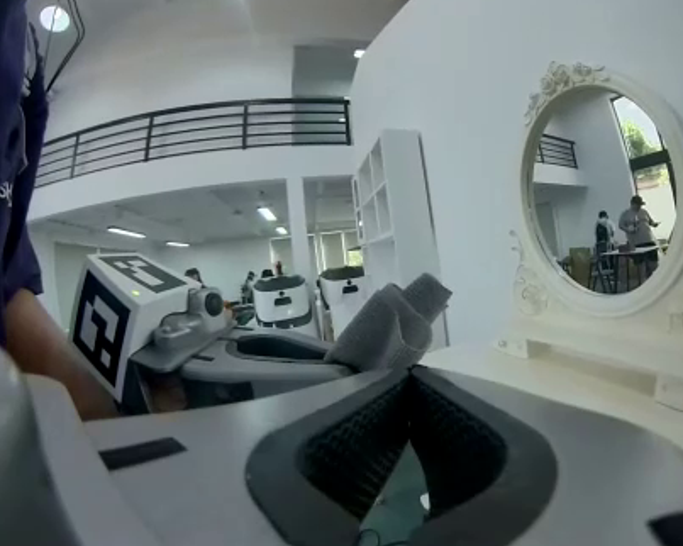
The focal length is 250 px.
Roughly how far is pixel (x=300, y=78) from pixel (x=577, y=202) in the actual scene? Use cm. 444.4 cm.
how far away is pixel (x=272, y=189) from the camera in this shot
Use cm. 356.9 cm.
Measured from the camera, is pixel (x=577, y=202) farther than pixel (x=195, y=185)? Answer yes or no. No.
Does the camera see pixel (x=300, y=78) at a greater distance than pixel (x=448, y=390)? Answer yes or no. Yes.
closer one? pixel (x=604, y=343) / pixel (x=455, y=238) Pixel (x=604, y=343).
